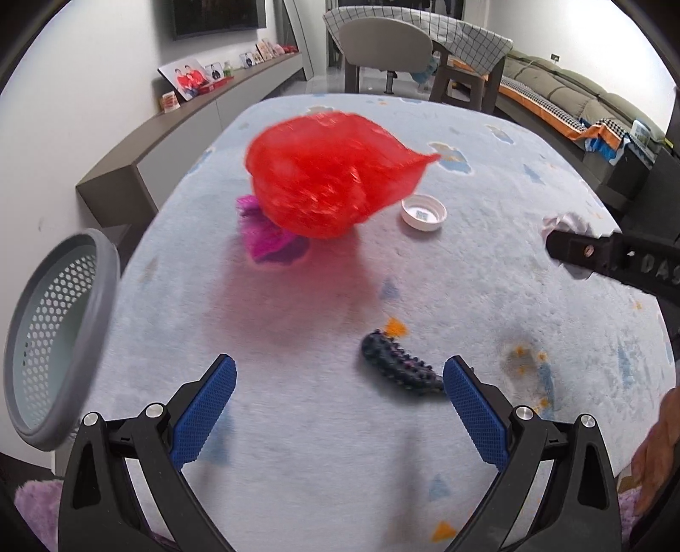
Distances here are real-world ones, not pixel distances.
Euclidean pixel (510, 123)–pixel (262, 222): 617 mm
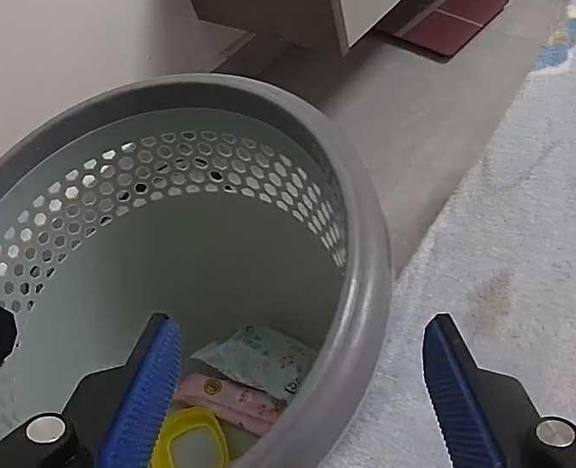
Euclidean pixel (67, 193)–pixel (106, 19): 511 mm
